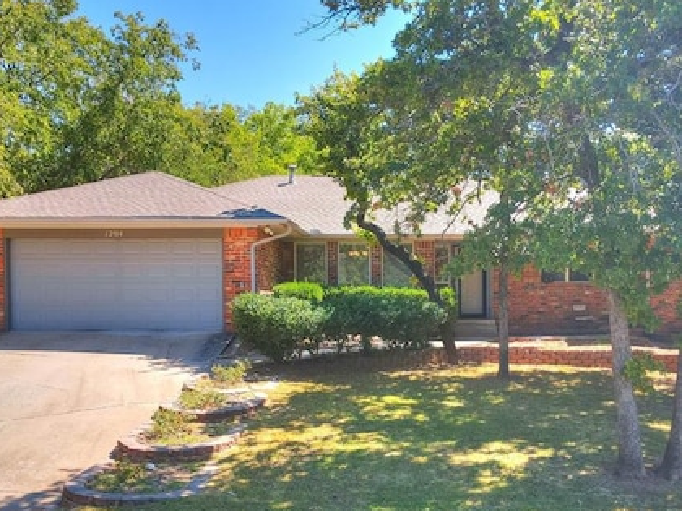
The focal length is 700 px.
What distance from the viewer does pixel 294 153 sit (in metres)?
41.8

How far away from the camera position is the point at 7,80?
84.1 feet

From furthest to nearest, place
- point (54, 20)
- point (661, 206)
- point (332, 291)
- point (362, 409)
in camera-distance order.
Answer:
point (54, 20) > point (332, 291) > point (362, 409) > point (661, 206)

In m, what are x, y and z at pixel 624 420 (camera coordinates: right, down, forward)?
(2.72, 1.59, 6.50)

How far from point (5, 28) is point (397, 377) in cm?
2115

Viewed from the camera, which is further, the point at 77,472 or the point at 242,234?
the point at 242,234

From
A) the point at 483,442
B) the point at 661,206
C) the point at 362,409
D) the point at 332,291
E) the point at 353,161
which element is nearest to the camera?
the point at 661,206

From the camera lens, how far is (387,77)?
7.17 meters

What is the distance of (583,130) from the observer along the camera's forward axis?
591 centimetres

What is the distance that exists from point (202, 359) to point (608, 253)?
8347 millimetres

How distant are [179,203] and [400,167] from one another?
7.76m

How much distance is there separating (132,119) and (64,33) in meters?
4.08

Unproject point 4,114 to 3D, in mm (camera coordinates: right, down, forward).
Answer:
(-9929, -4140, 22092)

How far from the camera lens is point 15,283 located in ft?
50.2

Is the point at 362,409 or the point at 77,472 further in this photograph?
the point at 362,409

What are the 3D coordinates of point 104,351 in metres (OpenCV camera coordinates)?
(-4.24, 1.74, 13.00)

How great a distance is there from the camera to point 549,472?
6.55 metres

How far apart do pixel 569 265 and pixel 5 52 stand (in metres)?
24.9

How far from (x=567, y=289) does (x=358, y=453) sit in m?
11.1

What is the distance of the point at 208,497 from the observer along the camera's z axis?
5851 millimetres

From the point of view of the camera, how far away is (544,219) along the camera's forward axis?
582 cm

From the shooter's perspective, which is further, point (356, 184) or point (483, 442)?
point (356, 184)

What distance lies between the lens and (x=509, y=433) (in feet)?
26.2
